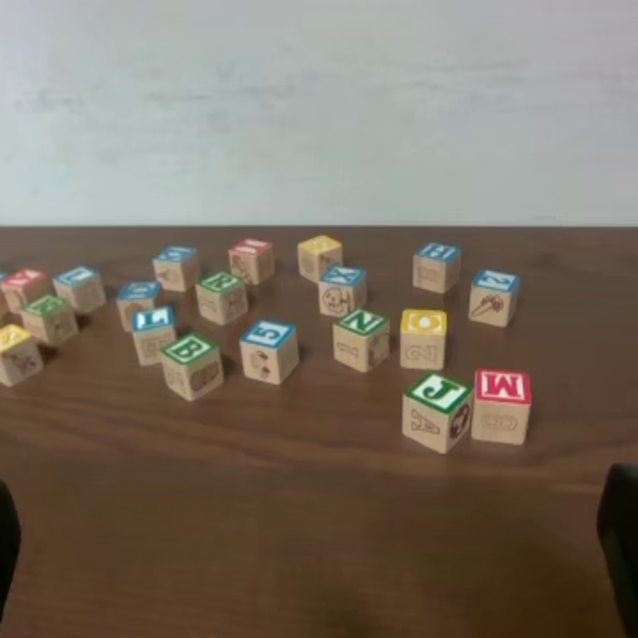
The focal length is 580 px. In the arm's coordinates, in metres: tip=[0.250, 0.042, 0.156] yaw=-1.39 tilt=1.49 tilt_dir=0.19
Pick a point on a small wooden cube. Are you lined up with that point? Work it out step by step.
Small wooden cube: at (436, 399)
Where the gripper would land if lowered straight down: below the picture
Offset right in the picture ≈ 0.066 m
Offset up in the picture ≈ 0.195 m
Picture right, in the arm's axes = (cos(yaw), sin(yaw)) = (cos(-1.39), sin(-1.39)) = (0.180, -0.984)
Picture up, in the arm's axes = (-sin(yaw), cos(yaw)) = (0.984, 0.180)
Move = offset right × picture right + offset up × picture up = 0.066 × (0.180, -0.984) + 0.195 × (0.984, 0.180) = (0.204, -0.030) m
New position = tip + move = (0.250, 0.042) + (0.204, -0.030) = (0.454, 0.012) m
Length of the move = √(0.204² + (-0.030)²) = 0.206 m
Lined up (within 0.02 m)? 0.206 ≥ 0.02, so no
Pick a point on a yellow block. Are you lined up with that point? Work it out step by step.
Yellow block: at (426, 321)
Where the gripper would land if lowered straight down: below the picture
Offset right in the picture ≈ 0.075 m
Offset up in the picture ≈ 0.277 m
Picture right, in the arm's axes = (cos(yaw), sin(yaw)) = (cos(-1.39), sin(-1.39)) = (0.180, -0.984)
Picture up, in the arm's axes = (-sin(yaw), cos(yaw)) = (0.984, 0.180)
Move = offset right × picture right + offset up × picture up = 0.075 × (0.180, -0.984) + 0.277 × (0.984, 0.180) = (0.286, -0.024) m
New position = tip + move = (0.250, 0.042) + (0.286, -0.024) = (0.536, 0.018) m
Length of the move = √(0.286² + (-0.024)²) = 0.287 m
Lined up (within 0.02 m)? 0.287 ≥ 0.02, so no
